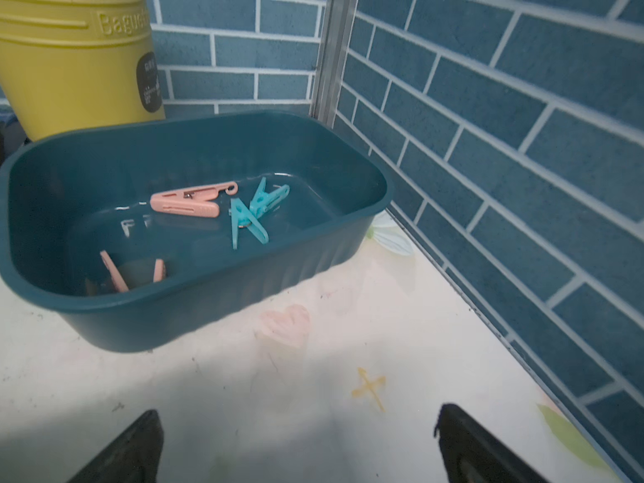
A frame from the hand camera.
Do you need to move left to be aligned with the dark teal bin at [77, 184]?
Yes
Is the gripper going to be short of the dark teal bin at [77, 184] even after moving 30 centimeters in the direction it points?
No
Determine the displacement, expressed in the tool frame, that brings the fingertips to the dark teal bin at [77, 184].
17.4 centimeters left, 3.7 centimeters up, 16.1 centimeters forward
